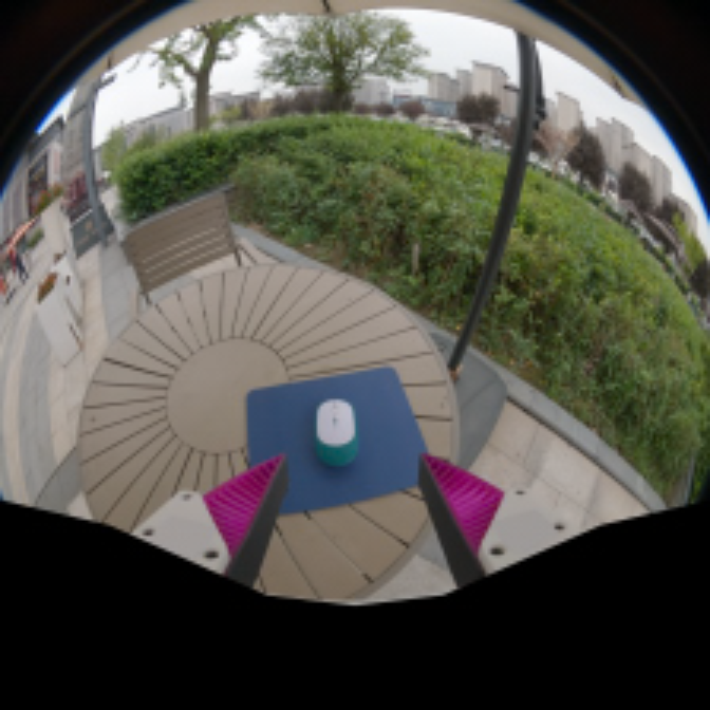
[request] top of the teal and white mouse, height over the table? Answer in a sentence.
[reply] Its top is 4.5 cm up.
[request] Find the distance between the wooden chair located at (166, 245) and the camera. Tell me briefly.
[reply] Somewhere near 86.4 cm.
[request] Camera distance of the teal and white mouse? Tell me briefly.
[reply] Around 35.1 cm.
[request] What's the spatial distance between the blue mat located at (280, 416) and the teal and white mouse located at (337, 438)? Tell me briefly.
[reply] roughly 11.2 cm
